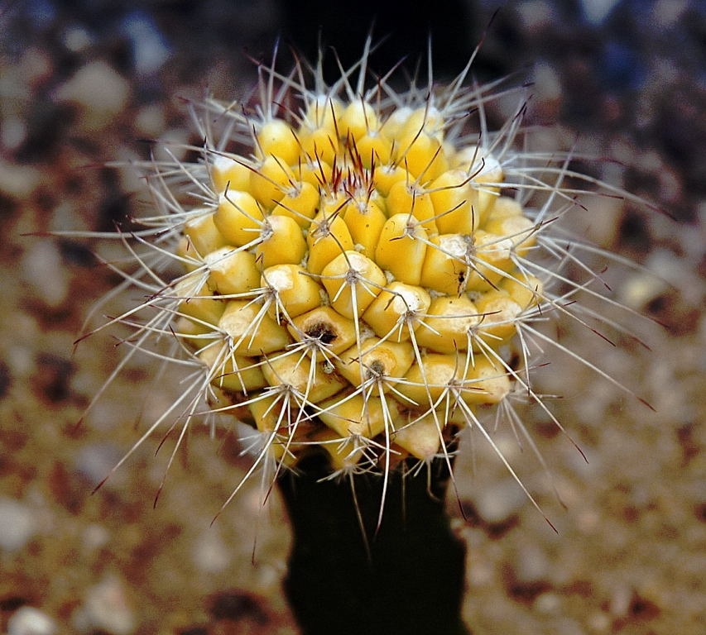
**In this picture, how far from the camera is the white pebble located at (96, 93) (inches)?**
8.9

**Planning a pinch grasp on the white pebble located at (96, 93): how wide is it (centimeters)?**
1.3

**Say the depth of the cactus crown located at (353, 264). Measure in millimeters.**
120

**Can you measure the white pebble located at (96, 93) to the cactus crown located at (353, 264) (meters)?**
0.125

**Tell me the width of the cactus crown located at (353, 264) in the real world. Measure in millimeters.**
55

